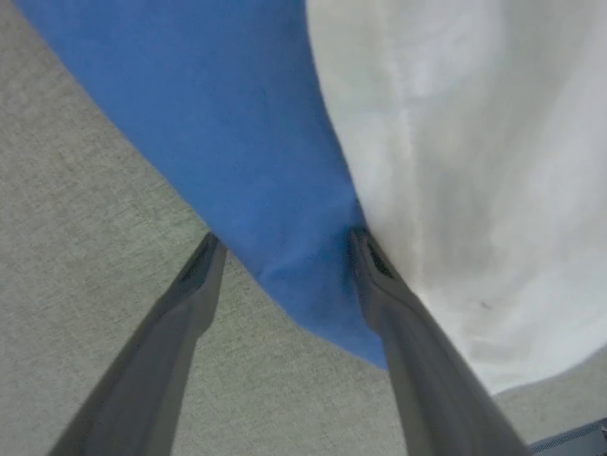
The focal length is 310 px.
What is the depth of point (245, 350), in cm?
11.7
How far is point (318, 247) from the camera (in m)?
0.10
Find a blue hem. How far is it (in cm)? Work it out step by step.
Position in the image: (277, 189)
Edge pixels: (183, 198), (317, 77)
Apparent size = √((317 - 183)² + (198 - 77)²) = 181 px
Actual size ≈ 5.4 cm
Distance from the camera = focal length · actual size / apparent size = 310 · 5.4 / 181 = 9.2 cm
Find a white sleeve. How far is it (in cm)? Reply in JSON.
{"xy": [505, 189], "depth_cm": 8.8}
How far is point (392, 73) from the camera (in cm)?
8.2
